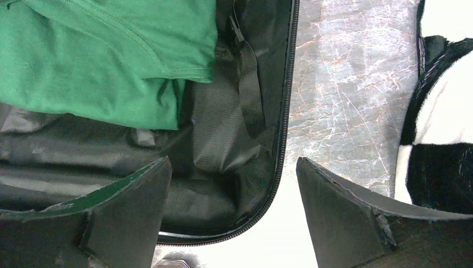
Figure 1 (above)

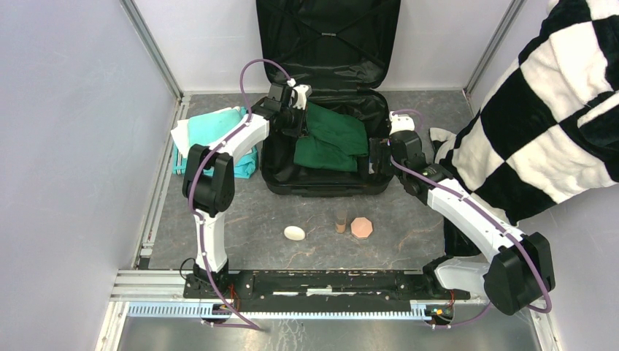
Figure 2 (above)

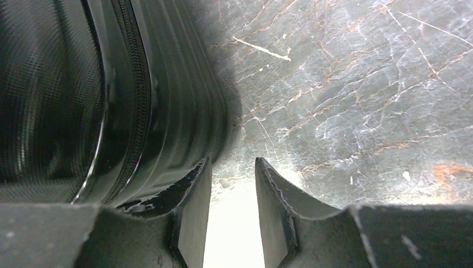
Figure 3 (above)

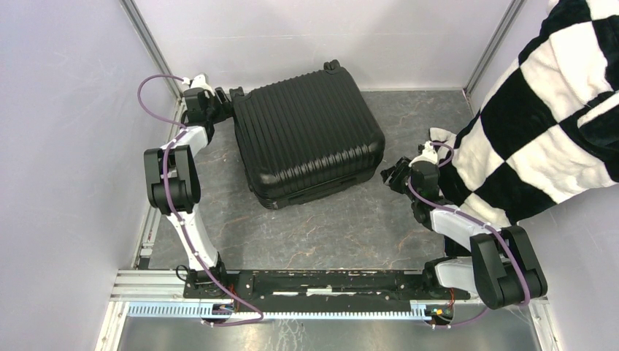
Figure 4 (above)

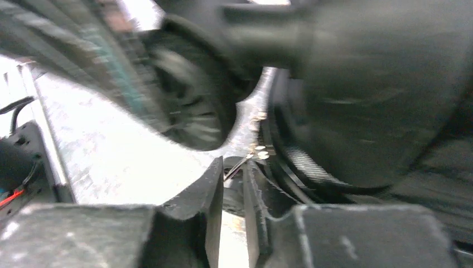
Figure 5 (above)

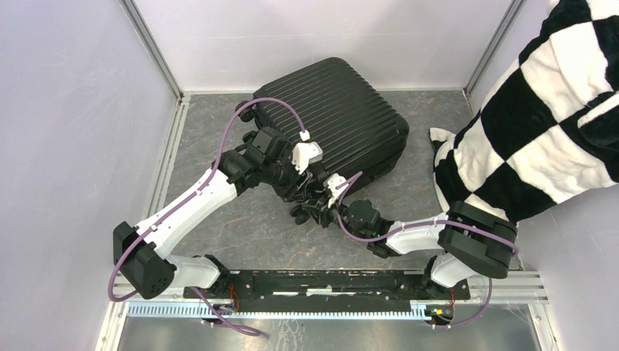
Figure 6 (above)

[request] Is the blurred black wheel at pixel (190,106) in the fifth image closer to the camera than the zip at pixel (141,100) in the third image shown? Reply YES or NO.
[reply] YES
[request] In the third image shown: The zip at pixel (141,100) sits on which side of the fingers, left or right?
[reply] Left
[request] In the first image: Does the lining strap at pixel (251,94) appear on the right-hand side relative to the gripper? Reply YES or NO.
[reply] YES
